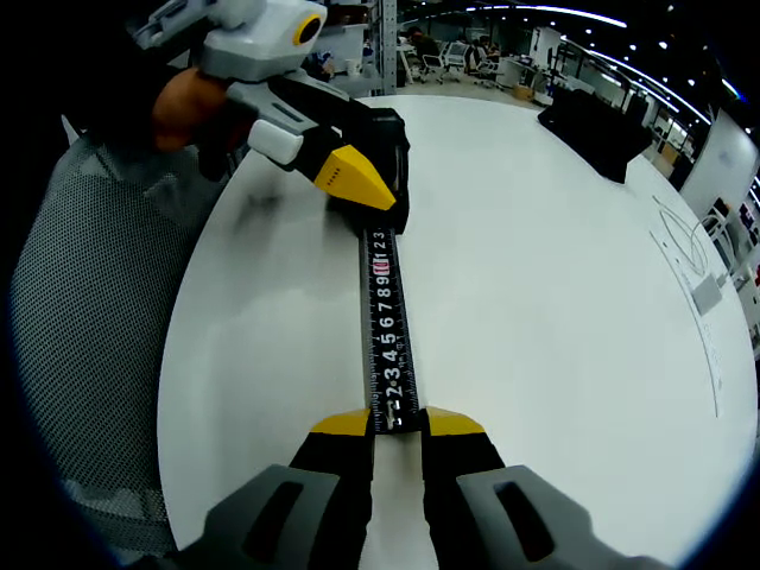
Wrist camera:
Width across the tape measure, please. -> Approximately 2.4 centimetres.
From the camera, how far is the tape measure? -> Approximately 11.4 centimetres.
